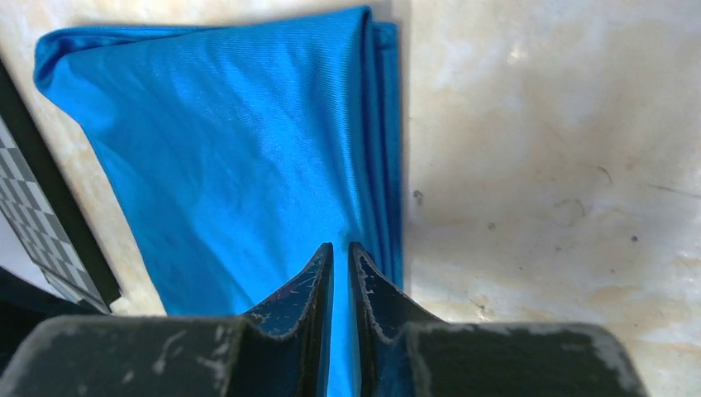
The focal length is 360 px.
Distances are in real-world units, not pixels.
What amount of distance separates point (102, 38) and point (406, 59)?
0.602ft

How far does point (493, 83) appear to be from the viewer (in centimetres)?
9.5

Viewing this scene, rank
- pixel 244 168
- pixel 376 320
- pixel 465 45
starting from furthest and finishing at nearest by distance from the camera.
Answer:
1. pixel 244 168
2. pixel 465 45
3. pixel 376 320

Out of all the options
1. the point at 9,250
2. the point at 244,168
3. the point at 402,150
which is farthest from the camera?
the point at 9,250

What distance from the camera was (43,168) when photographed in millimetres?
346

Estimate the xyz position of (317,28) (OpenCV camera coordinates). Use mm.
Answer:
(-11, -55, 114)

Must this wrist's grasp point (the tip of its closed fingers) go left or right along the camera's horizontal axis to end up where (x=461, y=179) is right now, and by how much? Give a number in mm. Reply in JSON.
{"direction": "right", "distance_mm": 39}

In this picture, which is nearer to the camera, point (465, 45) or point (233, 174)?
point (465, 45)

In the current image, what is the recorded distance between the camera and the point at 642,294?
9.5cm

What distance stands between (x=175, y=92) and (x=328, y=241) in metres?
0.11

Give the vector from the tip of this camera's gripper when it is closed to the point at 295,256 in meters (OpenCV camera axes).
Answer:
(-0.023, 0.007, 0.028)

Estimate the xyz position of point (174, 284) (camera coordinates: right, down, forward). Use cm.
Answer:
(-13.7, 6.4, 27.6)

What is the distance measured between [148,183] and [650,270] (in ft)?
0.84

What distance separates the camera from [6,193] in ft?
1.52

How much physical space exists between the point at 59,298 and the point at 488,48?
0.32 metres

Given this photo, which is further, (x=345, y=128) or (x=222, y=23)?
(x=222, y=23)

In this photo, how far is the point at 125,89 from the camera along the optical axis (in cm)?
20.1

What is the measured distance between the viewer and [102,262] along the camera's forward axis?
393mm

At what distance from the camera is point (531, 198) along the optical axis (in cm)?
10.2

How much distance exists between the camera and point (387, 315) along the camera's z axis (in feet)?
0.25

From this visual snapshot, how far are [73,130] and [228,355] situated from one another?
341 millimetres

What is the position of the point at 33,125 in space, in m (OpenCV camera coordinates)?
(-0.303, -0.072, 0.337)

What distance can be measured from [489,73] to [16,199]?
0.56 meters

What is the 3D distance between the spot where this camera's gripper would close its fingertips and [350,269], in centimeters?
1.4

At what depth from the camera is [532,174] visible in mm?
99

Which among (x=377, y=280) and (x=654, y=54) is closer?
(x=654, y=54)

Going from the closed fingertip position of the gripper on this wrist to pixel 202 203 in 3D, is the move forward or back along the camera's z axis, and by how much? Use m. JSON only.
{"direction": "forward", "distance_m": 0.059}
